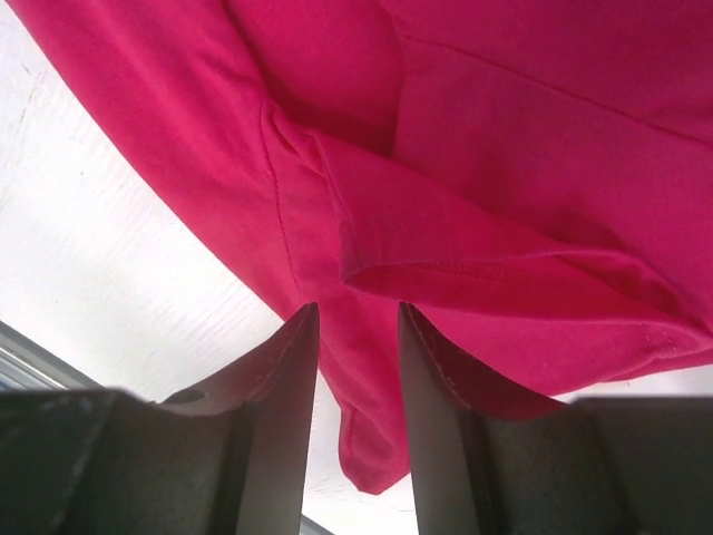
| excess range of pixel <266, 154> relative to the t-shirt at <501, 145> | 0.024 metres |
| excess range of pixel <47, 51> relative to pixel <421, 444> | 0.068 metres |
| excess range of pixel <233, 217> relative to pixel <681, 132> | 0.061 metres |
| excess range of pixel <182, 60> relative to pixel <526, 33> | 0.033 metres |
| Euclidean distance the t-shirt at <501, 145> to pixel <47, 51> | 0.178 metres |
